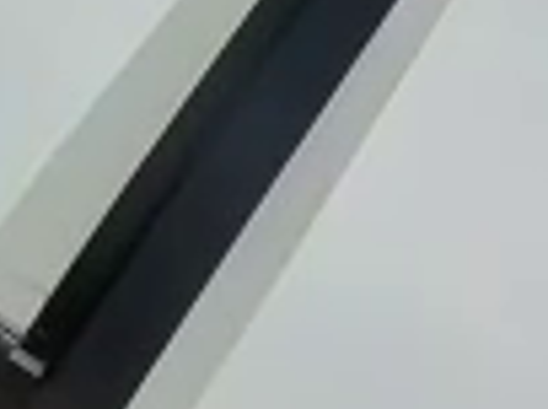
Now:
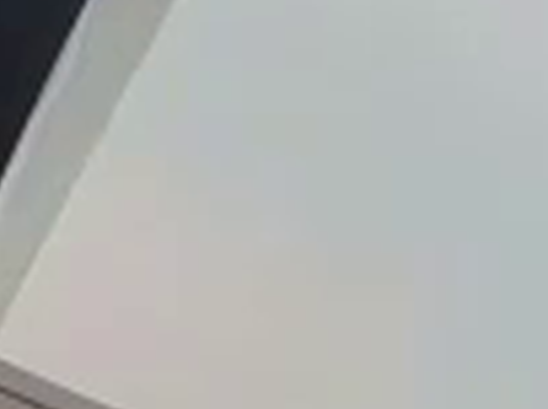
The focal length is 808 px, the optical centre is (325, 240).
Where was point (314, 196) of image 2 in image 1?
out of view
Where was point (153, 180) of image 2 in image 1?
out of view
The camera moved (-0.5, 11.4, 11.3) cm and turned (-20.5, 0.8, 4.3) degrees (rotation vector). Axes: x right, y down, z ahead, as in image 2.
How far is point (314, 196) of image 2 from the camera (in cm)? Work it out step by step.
In image 1: out of view, so can't triangulate
Depth by eye: about 85.9 cm
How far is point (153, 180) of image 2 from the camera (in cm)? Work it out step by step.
In image 1: out of view, so can't triangulate
Depth by eye: about 80.8 cm
